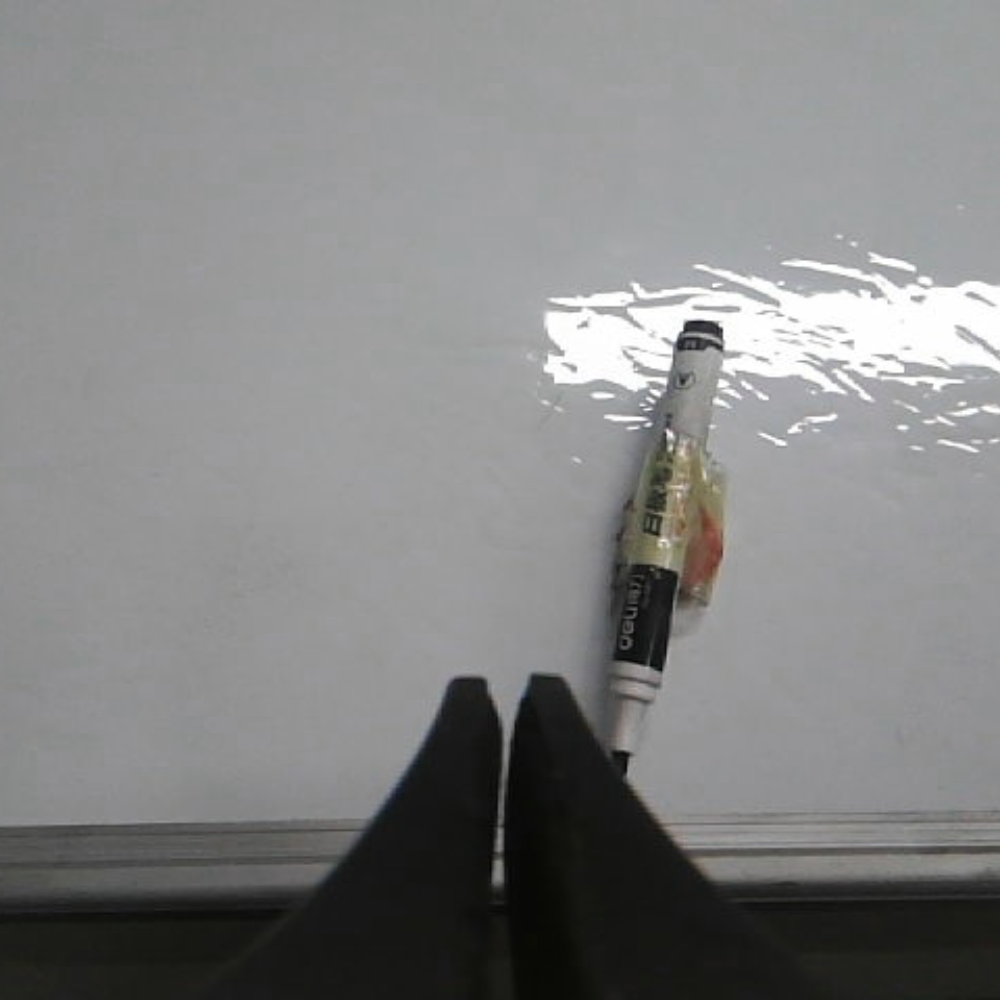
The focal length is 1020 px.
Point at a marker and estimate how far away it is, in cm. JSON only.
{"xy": [667, 515], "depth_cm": 29.2}
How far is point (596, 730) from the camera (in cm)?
29.4
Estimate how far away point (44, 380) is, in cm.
32.8
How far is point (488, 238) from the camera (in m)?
0.353
